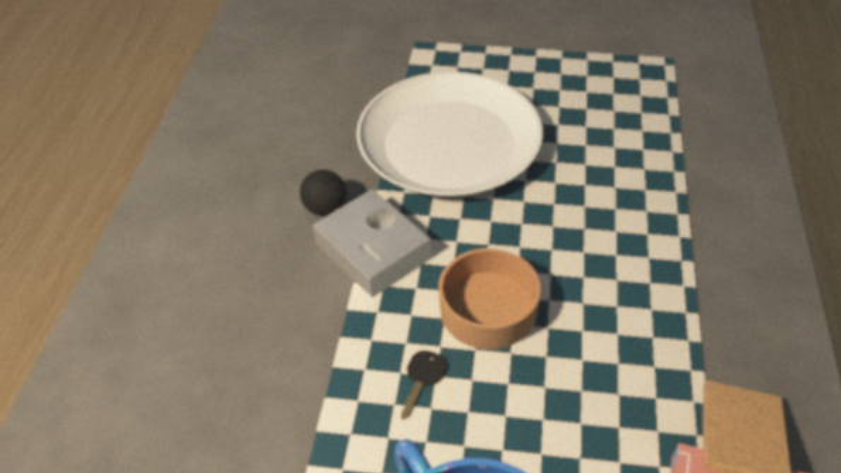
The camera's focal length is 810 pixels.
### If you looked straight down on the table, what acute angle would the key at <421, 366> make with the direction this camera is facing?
25°

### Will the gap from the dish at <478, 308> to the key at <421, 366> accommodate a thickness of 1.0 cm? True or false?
True

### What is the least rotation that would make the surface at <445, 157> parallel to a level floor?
0°

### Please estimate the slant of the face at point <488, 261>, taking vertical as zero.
1°

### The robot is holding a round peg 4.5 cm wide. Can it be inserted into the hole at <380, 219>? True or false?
False

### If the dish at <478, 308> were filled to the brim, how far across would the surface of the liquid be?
7.0 cm

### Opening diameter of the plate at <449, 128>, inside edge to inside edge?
16.3 cm

